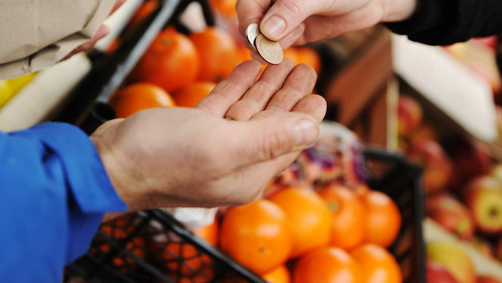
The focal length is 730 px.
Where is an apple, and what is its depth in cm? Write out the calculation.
Location: (431, 164)
Endpoints: (418, 140), (444, 189)
Size in pixels = sqrt((444 - 418)^2 + (189 - 140)^2) = 55 px
Real size ≈ 8.5 cm
Distance from the camera = focal length * real size / size in pixels = 730 * 8.5 / 55 = 112.8 cm
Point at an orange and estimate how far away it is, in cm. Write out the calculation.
Location: (256, 235)
Endpoints: (227, 211), (285, 260)
Size in pixels = sqrt((285 - 227)^2 + (260 - 211)^2) = 76 px
Real size ≈ 6.9 cm
Distance from the camera = focal length * real size / size in pixels = 730 * 6.9 / 76 = 66.3 cm
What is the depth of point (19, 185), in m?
0.454
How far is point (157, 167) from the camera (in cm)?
49.2
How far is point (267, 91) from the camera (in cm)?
57.7
